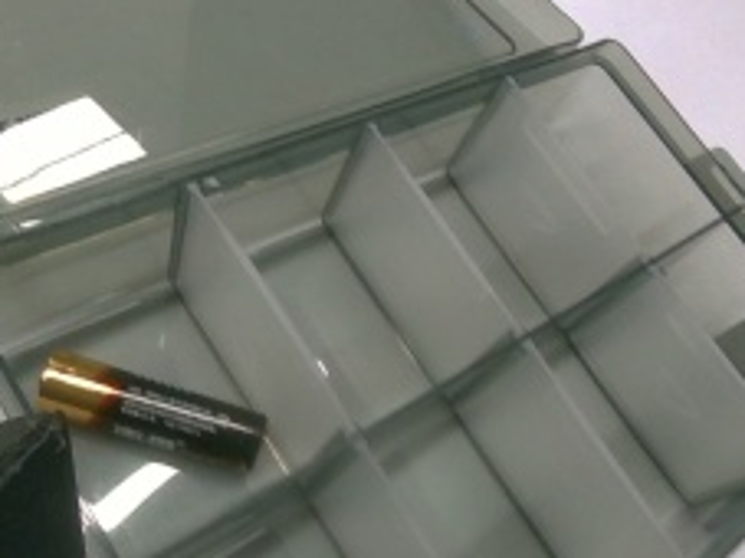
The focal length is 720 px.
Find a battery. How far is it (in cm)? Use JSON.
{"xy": [152, 415], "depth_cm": 15.5}
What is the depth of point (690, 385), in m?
0.19
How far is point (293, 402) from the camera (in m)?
0.15
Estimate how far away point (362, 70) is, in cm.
23.2
